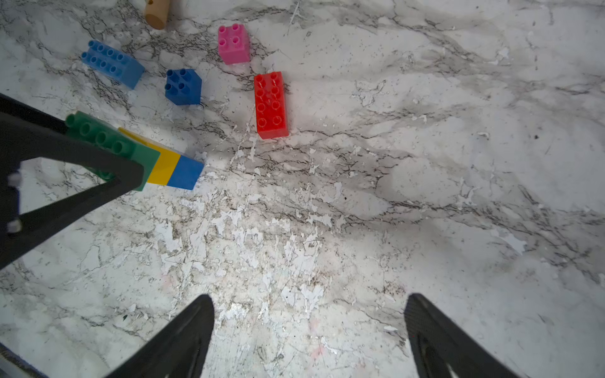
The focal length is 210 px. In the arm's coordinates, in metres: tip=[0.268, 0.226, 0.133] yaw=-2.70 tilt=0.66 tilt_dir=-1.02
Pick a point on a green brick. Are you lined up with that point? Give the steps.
Green brick: at (87, 129)
Going straight down, the gripper lands at: (315, 266)
Offset right in the image ≈ -0.153 m
Offset up in the image ≈ 0.095 m
Image right, in the arm's axes = (cos(yaw), sin(yaw)) = (cos(-2.70), sin(-2.70)) = (-0.904, -0.427)
Image up, in the arm's axes = (-sin(yaw), cos(yaw)) = (0.427, -0.904)
Move = offset right * image right + offset up * image up = -0.153 * (-0.904, -0.427) + 0.095 * (0.427, -0.904) = (0.179, -0.021) m
Target = tip + move = (0.268, 0.226) + (0.179, -0.021) = (0.447, 0.205) m
Distance to move = sqrt(0.179^2 + (-0.021)^2) = 0.180 m
Lined up (within 0.02 m)? 0.180 >= 0.02, so no
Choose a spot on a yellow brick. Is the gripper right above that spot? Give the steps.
Yellow brick: at (162, 171)
Going straight down, the gripper lands at: (315, 266)
Offset right in the image ≈ -0.138 m
Offset up in the image ≈ 0.081 m
Image right, in the arm's axes = (cos(yaw), sin(yaw)) = (cos(-2.70), sin(-2.70)) = (-0.904, -0.427)
Image up, in the arm's axes = (-sin(yaw), cos(yaw)) = (0.427, -0.904)
Move = offset right * image right + offset up * image up = -0.138 * (-0.904, -0.427) + 0.081 * (0.427, -0.904) = (0.159, -0.014) m
Target = tip + move = (0.268, 0.226) + (0.159, -0.014) = (0.427, 0.212) m
Distance to move = sqrt(0.159^2 + (-0.014)^2) = 0.160 m
Lined up (within 0.02 m)? 0.160 >= 0.02, so no
